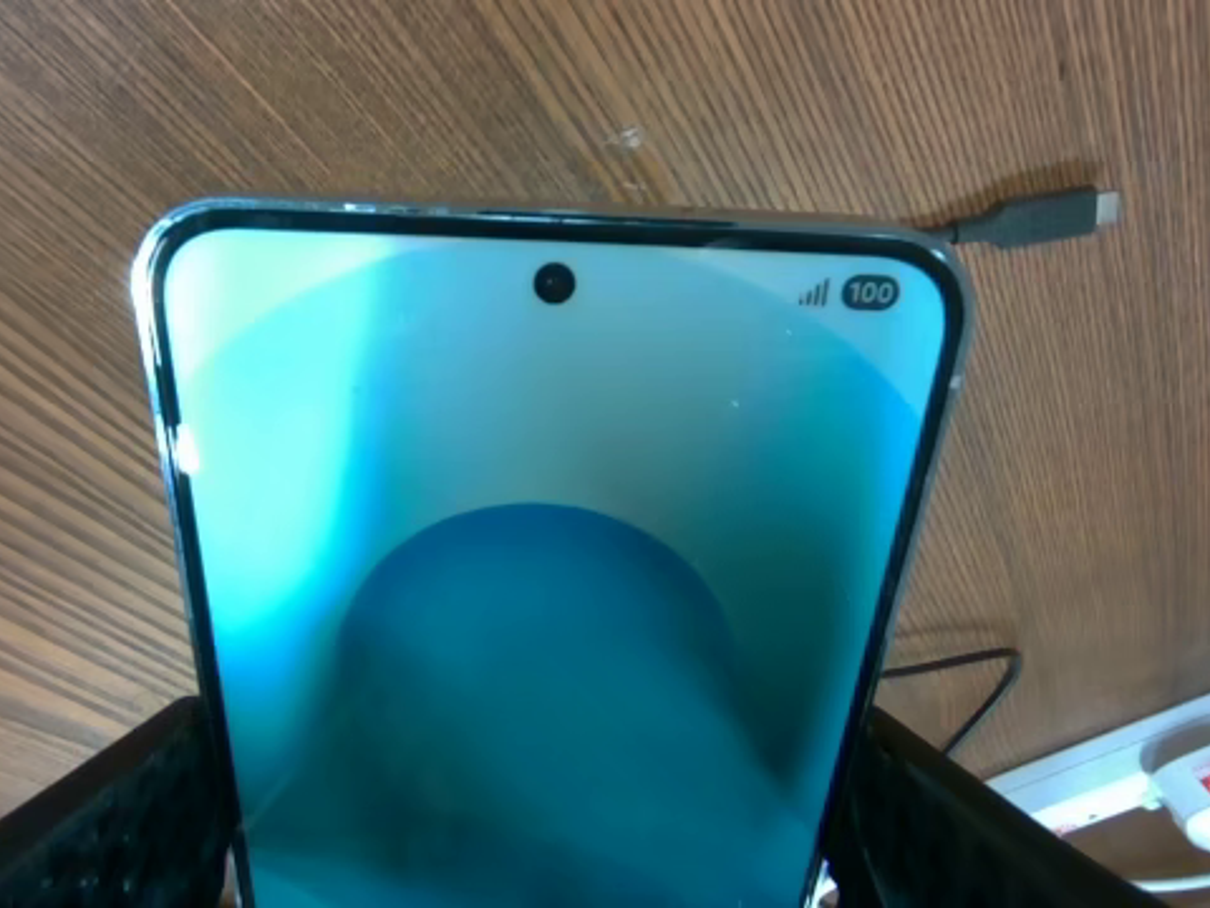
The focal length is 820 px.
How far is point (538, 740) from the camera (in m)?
0.09
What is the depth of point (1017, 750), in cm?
41.7
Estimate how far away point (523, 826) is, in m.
0.09
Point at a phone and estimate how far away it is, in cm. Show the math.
Position in the image: (550, 430)
Edge pixels: (179, 550), (902, 566)
Span in pixels = √((902 - 179)² + (566 - 550)²) = 723 px
Real span ≈ 6.9 cm
Distance = focal length × real span / span in pixels = 820 × 6.9 / 723 = 7.8 cm
